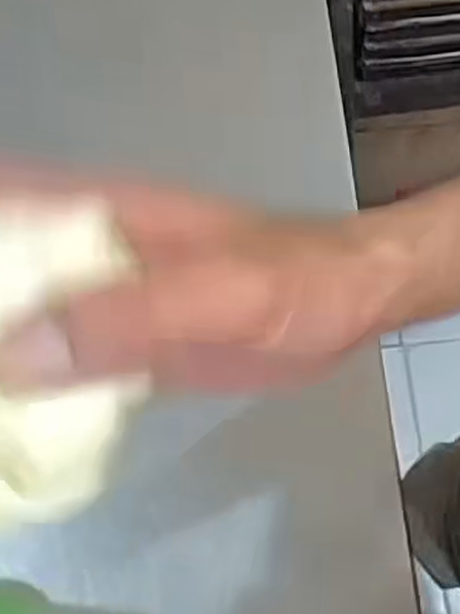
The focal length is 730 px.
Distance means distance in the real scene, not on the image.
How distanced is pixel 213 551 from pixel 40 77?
765mm

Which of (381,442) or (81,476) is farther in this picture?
(381,442)

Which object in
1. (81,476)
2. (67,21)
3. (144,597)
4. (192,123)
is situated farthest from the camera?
(192,123)

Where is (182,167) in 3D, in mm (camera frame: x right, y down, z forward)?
(-74, -223, 1195)

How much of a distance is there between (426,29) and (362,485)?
0.666 m

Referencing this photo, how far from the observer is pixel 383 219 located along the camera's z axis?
271 millimetres

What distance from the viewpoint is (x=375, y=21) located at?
964 mm

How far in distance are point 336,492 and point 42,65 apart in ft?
2.501

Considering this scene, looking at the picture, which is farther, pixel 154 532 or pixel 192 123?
pixel 192 123

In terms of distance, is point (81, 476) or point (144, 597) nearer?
point (81, 476)

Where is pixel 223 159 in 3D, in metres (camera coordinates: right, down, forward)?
(-0.008, -0.238, 1.196)

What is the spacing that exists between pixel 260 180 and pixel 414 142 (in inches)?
15.40

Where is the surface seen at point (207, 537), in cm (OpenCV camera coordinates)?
(-1.6, 18.3, 58.3)

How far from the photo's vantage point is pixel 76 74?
108.2cm

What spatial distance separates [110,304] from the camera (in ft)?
0.629

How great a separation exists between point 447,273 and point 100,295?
0.142m

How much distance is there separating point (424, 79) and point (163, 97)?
392mm

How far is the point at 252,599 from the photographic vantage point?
565 mm

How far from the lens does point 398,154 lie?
144.2 cm

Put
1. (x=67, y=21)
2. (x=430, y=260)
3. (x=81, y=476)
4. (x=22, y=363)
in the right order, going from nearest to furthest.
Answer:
1. (x=22, y=363)
2. (x=81, y=476)
3. (x=430, y=260)
4. (x=67, y=21)

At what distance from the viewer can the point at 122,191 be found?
226 mm

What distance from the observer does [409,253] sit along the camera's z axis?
0.260 meters

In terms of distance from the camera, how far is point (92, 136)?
1.144 metres
